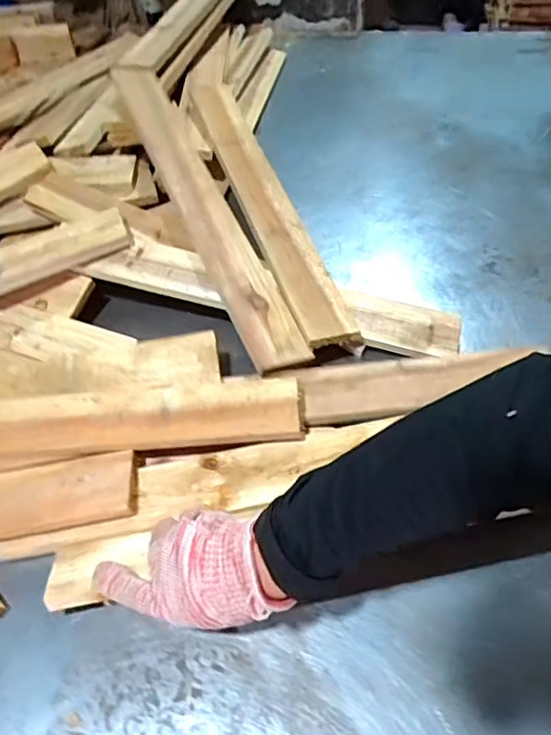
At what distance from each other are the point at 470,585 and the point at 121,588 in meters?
0.29

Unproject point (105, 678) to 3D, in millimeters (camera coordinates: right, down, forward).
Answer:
(-137, 250, 451)

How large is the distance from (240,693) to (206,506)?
0.495ft

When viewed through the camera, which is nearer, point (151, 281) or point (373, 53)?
point (151, 281)

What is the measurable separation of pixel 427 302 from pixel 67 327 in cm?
43.2

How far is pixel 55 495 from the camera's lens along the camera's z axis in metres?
0.50

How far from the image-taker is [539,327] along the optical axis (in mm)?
644

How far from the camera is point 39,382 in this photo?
1.883 feet

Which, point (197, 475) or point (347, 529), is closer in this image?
point (347, 529)

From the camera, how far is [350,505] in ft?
1.06

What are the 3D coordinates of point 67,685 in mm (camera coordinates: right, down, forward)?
(-167, 255, 450)

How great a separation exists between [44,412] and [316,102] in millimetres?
741

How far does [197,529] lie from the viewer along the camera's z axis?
1.339 ft

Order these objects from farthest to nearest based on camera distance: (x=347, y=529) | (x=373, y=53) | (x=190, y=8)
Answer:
(x=373, y=53), (x=190, y=8), (x=347, y=529)

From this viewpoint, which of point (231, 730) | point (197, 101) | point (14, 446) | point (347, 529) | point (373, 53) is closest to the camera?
point (347, 529)

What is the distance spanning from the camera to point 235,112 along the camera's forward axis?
80.8cm

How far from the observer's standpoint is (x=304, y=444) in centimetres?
53.1

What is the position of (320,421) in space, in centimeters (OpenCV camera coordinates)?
(4.5, 5.4, 55.9)

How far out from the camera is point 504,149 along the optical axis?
0.88 meters

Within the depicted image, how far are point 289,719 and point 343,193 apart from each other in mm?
666

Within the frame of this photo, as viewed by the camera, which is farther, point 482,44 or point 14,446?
point 482,44

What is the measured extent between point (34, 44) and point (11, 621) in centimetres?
113.3

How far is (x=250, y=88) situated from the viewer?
3.240ft
